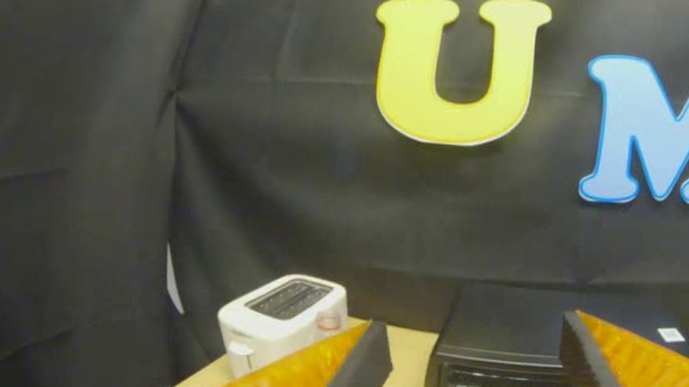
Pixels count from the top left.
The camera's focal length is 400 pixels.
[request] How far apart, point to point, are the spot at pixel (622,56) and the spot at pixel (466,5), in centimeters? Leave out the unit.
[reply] 33.5
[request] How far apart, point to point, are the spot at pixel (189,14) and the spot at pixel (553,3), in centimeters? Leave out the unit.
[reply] 86.9
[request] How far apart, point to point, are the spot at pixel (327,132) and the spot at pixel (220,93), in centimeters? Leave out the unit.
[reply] 31.3
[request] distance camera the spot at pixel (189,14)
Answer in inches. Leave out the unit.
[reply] 34.2
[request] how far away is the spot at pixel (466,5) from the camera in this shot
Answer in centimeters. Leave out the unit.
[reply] 67.4
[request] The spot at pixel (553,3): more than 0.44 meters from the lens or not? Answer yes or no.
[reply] yes
